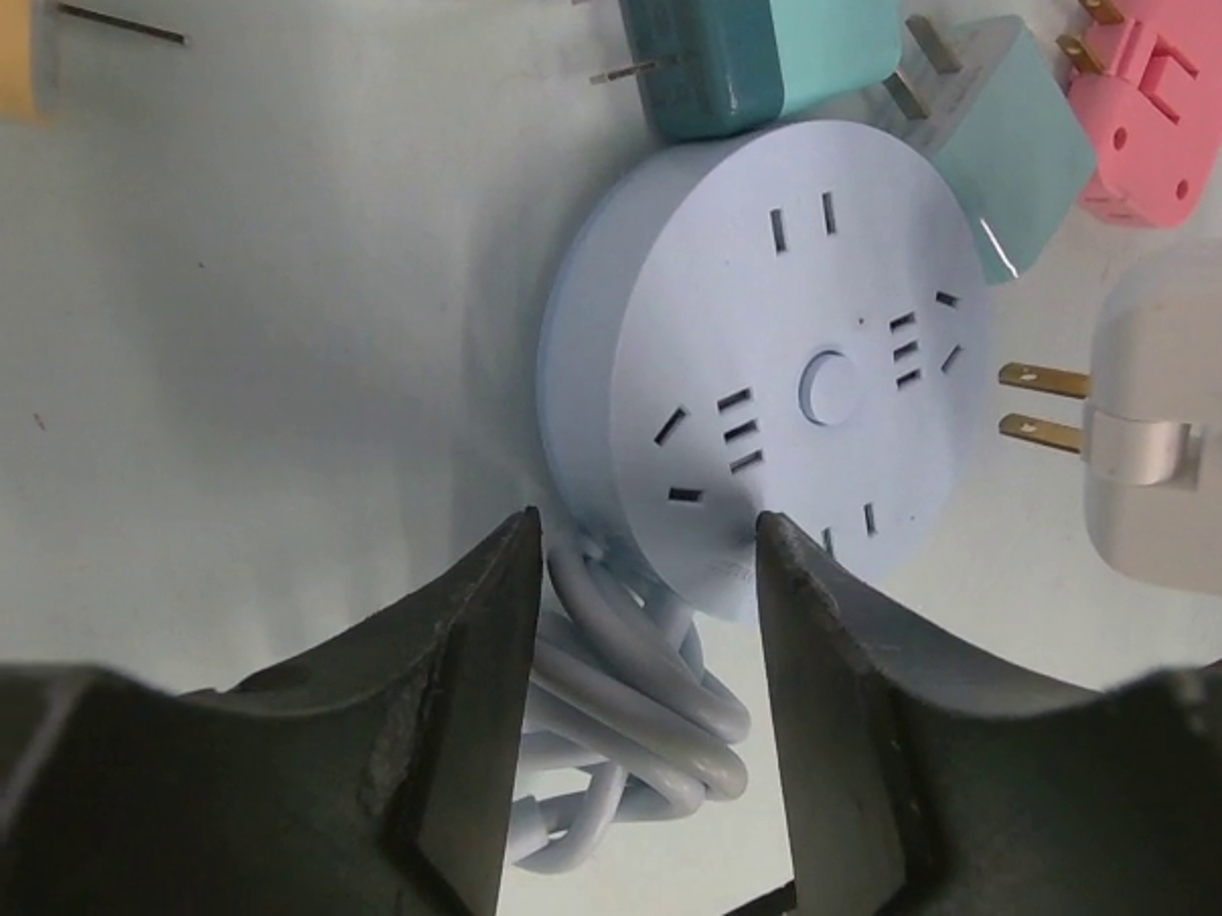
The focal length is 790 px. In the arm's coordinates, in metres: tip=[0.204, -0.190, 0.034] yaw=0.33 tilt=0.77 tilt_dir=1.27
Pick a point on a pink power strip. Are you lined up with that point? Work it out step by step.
Pink power strip: at (1164, 59)
Where the gripper would land, going straight down: (645, 530)
Error right in the image ≈ 0.161 m
Error up in the image ≈ 0.095 m
Image right, in the arm's axes = (cos(yaw), sin(yaw)) = (cos(0.33), sin(0.33)) = (0.946, 0.324)
Image up, in the arm's axes = (-sin(yaw), cos(yaw)) = (-0.324, 0.946)
Move = error right × image right + error up × image up = 0.161 × (0.946, 0.324) + 0.095 × (-0.324, 0.946) = (0.122, 0.142) m
Goal = tip + move = (0.204, -0.190) + (0.122, 0.142) = (0.326, -0.048) m
Distance to move = √(0.122² + 0.142²) = 0.187 m
Lined up (within 0.02 m)? 0.187 ≥ 0.02, so no
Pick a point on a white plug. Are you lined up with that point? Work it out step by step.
White plug: at (1186, 390)
Where the gripper would land, going straight down: (645, 530)
Error right in the image ≈ 0.065 m
Error up in the image ≈ 0.030 m
Image right, in the arm's axes = (cos(yaw), sin(yaw)) = (cos(0.33), sin(0.33)) = (0.946, 0.324)
Image up, in the arm's axes = (-sin(yaw), cos(yaw)) = (-0.324, 0.946)
Move = error right × image right + error up × image up = 0.065 × (0.946, 0.324) + 0.030 × (-0.324, 0.946) = (0.052, 0.049) m
Goal = tip + move = (0.204, -0.190) + (0.052, 0.049) = (0.256, -0.141) m
Distance to move = √(0.052² + 0.049²) = 0.071 m
Lined up (within 0.02 m)? 0.071 ≥ 0.02, so no
